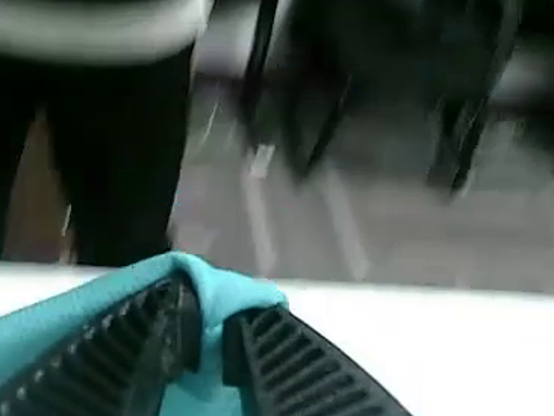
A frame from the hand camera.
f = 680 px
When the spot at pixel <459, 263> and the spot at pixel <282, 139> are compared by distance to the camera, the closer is the spot at pixel <459, 263>.
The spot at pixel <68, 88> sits seventy-eight centimetres from the camera.
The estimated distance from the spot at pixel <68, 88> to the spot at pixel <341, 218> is one hundred two centimetres.
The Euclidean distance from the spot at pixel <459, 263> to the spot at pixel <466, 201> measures twenty-six centimetres.
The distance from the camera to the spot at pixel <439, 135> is two hundred seven centimetres.
